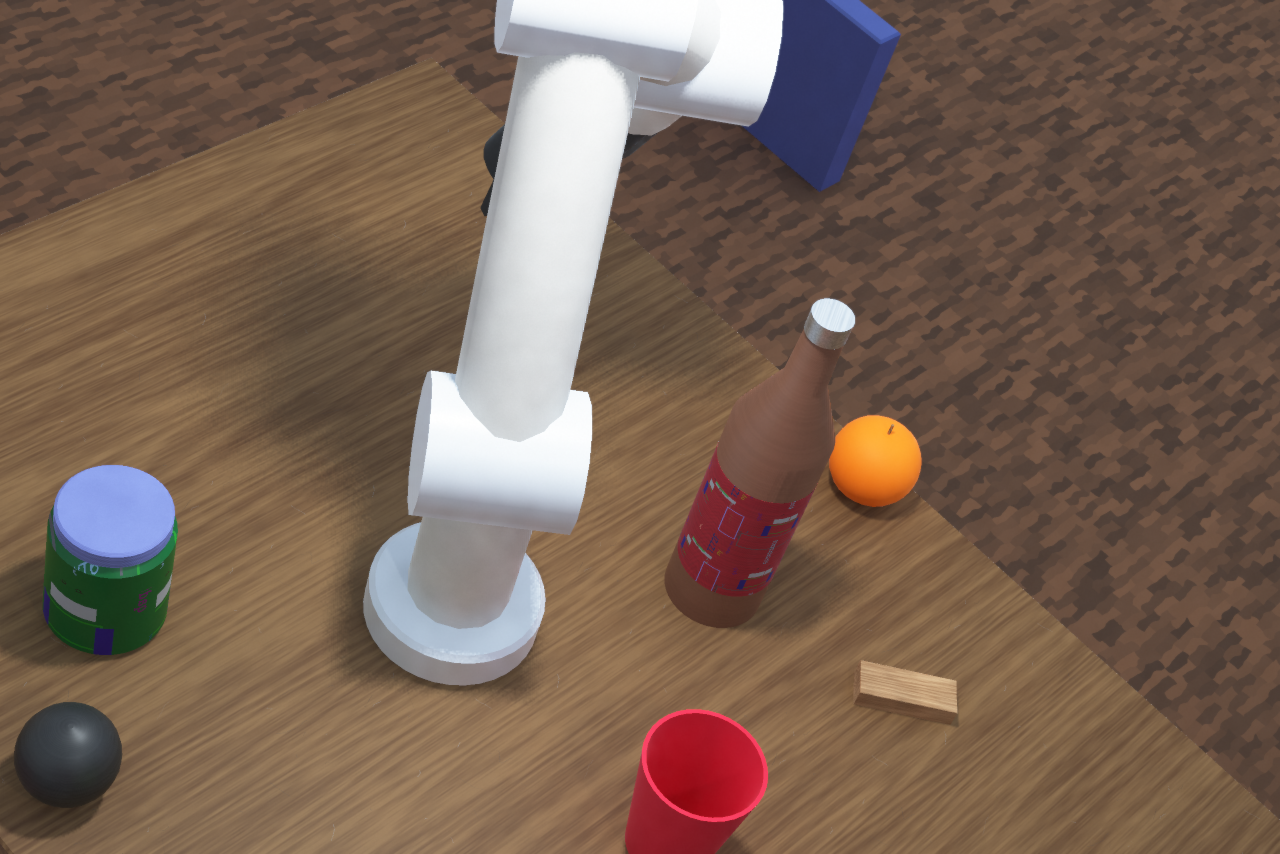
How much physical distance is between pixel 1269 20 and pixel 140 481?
10.464ft

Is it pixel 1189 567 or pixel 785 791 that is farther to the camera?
pixel 1189 567

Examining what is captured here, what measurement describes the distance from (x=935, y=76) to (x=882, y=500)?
2.160 metres

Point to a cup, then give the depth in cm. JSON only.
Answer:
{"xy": [695, 781], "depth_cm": 146.2}

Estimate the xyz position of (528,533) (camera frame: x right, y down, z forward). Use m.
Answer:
(-0.076, 0.072, 1.452)

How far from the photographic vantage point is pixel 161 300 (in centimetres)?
168.0

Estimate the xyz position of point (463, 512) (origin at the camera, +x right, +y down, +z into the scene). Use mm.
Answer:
(-114, 55, 1387)

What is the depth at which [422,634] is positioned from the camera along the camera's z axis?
58.57 inches

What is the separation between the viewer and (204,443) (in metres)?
1.597

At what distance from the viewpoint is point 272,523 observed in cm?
156.3

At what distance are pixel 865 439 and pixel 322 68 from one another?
188.1cm

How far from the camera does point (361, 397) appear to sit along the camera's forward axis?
1664 mm

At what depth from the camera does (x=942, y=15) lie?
3841 mm

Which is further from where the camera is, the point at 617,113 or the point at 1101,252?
the point at 1101,252

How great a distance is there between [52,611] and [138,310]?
0.315 metres

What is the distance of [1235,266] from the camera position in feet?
11.707

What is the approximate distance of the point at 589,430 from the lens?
1384mm

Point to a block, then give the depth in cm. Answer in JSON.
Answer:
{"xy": [905, 692], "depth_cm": 158.1}
